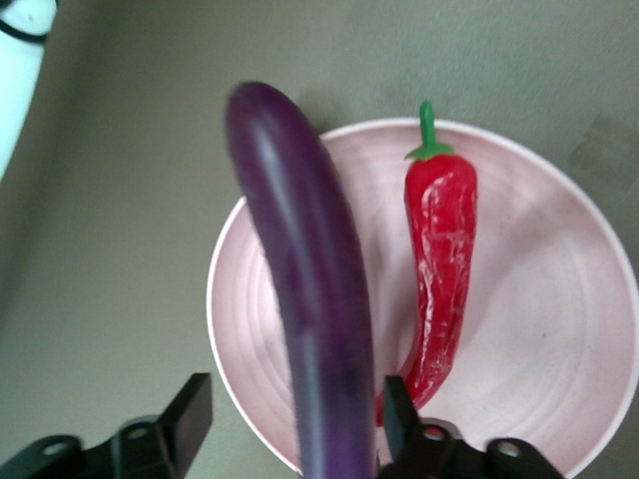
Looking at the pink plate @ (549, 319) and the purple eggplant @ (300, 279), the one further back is the pink plate.
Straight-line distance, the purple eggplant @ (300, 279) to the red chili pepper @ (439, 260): 2.3 inches.
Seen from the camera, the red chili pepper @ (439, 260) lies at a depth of 6.2 inches.
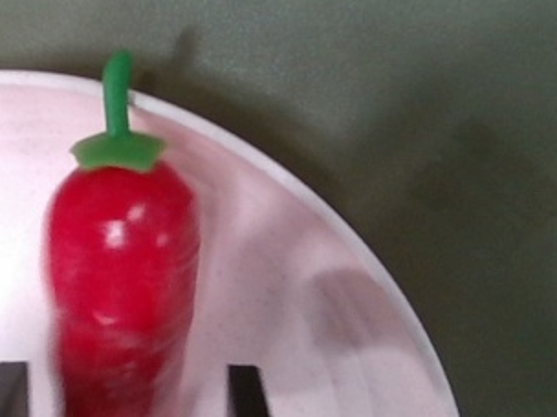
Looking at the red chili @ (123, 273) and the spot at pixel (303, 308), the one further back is the spot at pixel (303, 308).
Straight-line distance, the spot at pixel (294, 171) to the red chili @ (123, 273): 2.1 inches.
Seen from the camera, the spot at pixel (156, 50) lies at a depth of 6.3 inches.
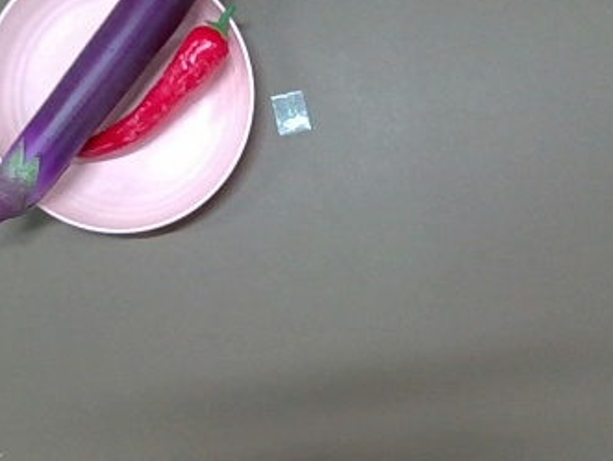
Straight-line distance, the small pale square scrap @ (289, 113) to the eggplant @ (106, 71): 5.2 inches.
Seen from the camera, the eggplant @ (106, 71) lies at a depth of 19.6 inches.
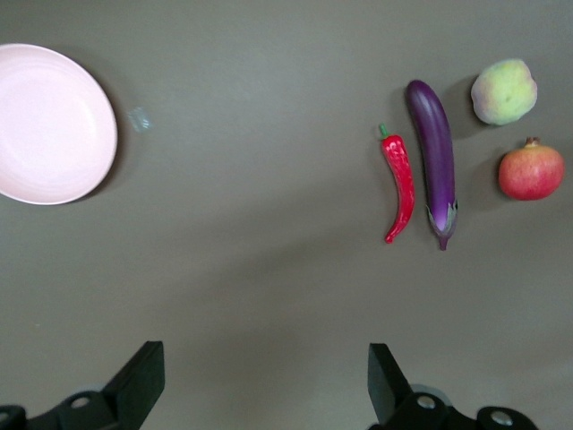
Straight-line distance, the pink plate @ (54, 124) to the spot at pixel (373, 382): 19.9 inches.
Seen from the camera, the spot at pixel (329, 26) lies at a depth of 18.2 inches.
